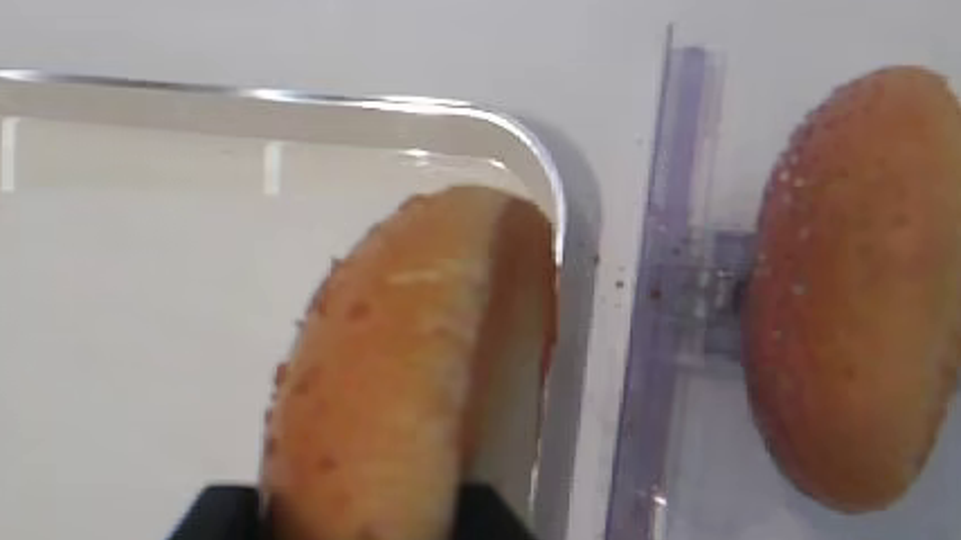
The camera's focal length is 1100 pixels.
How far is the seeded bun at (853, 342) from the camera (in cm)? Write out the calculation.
Actual size ≈ 8.8 cm
Edges: (827, 504), (898, 69)
Size in the image = sqrt((898 - 827)^2 + (504 - 69)^2) = 441 px
Depth = focal length * actual size / size in the image = 1100 * 8.8 / 441 = 22.0 cm
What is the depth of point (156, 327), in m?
0.340
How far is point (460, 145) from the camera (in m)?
0.308
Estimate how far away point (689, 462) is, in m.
0.297
